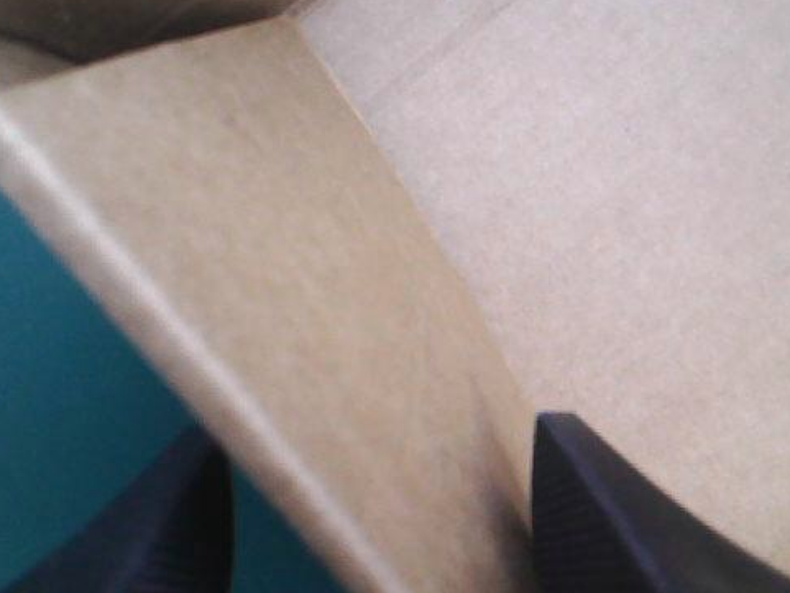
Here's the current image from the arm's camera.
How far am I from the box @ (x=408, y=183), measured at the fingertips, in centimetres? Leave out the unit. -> 7
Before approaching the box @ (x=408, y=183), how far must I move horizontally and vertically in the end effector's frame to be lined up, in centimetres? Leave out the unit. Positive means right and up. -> 1, 3
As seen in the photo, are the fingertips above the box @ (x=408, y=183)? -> no
